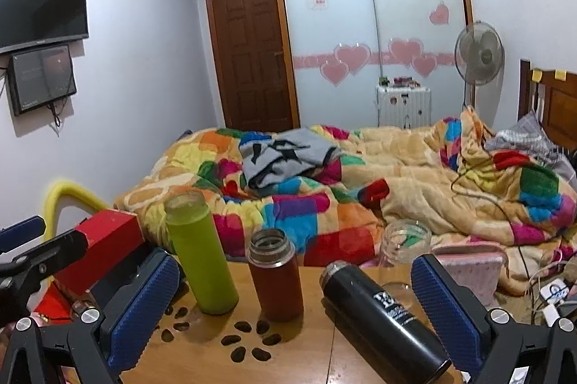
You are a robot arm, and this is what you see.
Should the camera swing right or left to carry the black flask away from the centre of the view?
Left
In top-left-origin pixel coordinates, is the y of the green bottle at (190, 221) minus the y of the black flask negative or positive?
Negative
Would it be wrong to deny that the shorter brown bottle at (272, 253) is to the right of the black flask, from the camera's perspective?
No
